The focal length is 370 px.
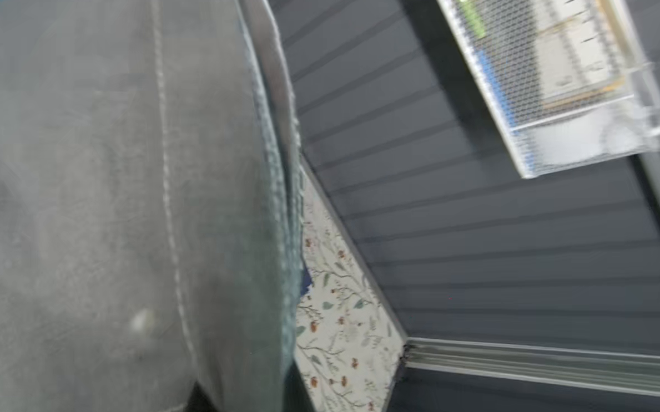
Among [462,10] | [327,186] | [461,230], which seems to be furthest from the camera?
[327,186]

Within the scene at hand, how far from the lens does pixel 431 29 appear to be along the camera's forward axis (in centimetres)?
52.4

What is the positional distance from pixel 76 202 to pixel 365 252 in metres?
0.74

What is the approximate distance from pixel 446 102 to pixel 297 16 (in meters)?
0.26

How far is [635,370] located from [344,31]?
63.3 centimetres

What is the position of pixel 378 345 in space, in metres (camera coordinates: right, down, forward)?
(0.080, 0.239, 0.776)

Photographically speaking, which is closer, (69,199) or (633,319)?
(69,199)

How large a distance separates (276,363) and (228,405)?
10mm

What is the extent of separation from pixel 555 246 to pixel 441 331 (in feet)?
0.98

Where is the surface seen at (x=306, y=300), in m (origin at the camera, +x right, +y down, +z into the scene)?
(-0.046, 0.142, 0.648)

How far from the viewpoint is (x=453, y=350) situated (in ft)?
2.78

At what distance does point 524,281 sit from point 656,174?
0.24 meters

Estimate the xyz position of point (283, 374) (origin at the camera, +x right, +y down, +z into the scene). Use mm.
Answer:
(-10, 30, 77)

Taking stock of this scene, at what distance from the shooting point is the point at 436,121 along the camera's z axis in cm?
59.7

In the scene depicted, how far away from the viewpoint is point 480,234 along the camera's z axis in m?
0.68

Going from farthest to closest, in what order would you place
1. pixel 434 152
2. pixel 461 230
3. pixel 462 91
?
1. pixel 461 230
2. pixel 434 152
3. pixel 462 91

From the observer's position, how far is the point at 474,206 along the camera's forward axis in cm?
65.5

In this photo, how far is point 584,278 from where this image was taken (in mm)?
654

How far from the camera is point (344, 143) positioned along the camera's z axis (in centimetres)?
68.5

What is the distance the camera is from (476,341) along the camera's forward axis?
2.699 ft

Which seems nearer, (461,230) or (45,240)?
(45,240)

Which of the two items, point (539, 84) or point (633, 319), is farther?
point (633, 319)

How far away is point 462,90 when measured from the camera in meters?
0.56
